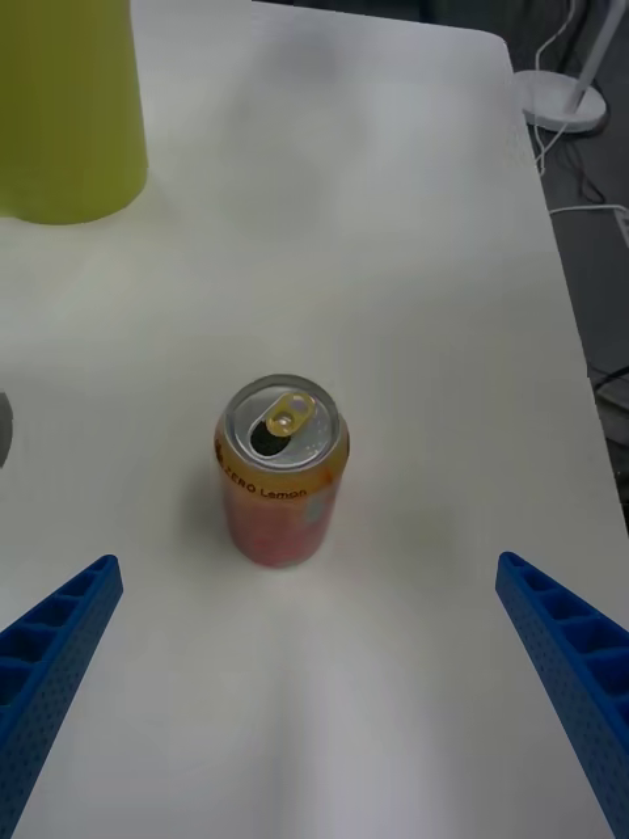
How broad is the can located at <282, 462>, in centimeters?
Something like 5.7cm.
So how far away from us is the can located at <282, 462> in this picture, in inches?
9.2in.
